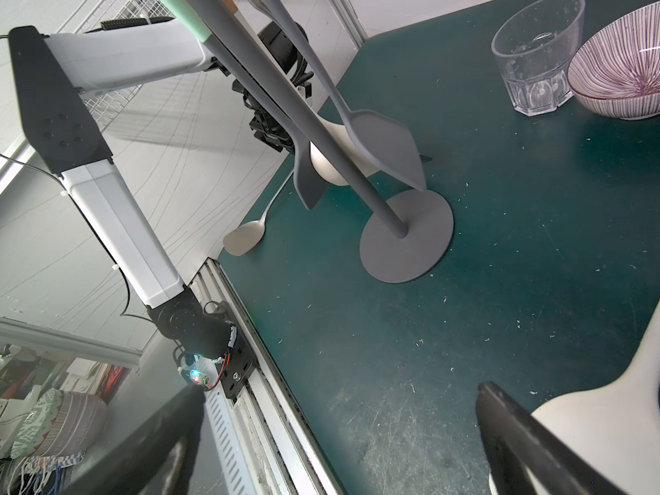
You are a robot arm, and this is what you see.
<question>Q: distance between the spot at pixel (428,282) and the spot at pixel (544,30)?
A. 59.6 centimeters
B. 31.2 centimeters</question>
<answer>B</answer>
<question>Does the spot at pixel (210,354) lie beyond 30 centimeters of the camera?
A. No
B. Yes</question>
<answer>B</answer>
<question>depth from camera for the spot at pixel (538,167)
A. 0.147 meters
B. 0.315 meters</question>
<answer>B</answer>
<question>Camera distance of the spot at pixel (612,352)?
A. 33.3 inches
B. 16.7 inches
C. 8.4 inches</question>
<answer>C</answer>
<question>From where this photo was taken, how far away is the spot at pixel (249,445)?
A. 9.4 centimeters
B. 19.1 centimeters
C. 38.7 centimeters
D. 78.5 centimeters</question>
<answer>C</answer>
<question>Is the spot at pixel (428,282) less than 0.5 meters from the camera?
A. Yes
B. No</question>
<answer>A</answer>
